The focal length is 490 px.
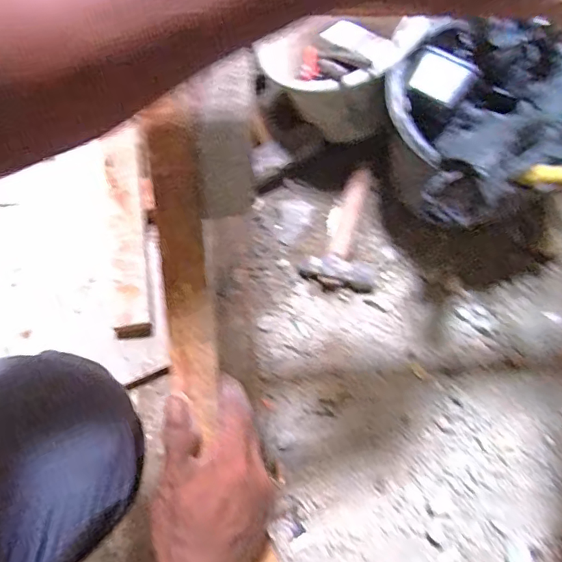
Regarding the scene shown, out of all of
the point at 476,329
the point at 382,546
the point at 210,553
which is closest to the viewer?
the point at 210,553

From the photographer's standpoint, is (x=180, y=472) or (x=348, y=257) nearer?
(x=180, y=472)

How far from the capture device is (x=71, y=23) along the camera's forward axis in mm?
199

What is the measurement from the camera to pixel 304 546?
2.023 feet

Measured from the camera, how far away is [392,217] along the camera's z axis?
0.774 metres

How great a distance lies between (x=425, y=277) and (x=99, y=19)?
633 mm

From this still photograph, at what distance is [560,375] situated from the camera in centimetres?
70.5

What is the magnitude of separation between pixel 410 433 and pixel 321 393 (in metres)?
0.131

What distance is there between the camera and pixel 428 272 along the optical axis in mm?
753

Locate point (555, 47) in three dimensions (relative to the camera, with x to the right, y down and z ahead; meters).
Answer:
(0.346, -0.295, 0.624)

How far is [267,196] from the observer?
0.789m

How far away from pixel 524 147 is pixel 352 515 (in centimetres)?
50.4

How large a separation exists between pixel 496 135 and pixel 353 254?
0.268m

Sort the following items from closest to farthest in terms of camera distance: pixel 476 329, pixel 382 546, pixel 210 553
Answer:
pixel 210 553
pixel 382 546
pixel 476 329

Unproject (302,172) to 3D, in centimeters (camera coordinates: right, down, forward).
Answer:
(3.5, -17.6, 80.0)

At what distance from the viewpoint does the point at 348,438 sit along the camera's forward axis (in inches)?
26.06

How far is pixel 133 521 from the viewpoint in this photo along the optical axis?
24.78 inches

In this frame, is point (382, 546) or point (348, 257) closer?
point (382, 546)

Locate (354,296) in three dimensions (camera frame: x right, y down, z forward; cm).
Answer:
(10.8, 2.4, 73.0)

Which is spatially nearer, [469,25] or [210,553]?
[210,553]

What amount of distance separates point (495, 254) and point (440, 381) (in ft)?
0.700

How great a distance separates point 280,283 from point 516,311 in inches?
13.90

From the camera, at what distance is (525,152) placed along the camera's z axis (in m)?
0.594
